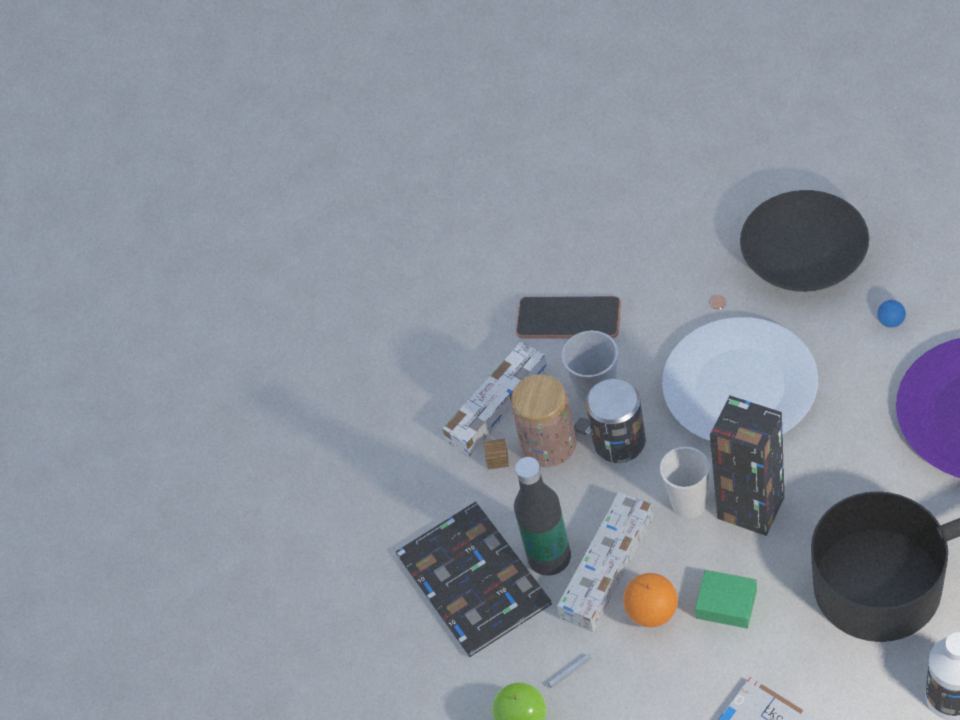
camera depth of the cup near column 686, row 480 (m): 2.5
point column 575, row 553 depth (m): 2.5
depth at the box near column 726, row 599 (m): 2.4
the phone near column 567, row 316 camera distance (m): 2.7
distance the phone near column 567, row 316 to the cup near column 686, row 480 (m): 0.3
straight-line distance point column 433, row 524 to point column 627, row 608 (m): 0.3
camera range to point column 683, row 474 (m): 2.5
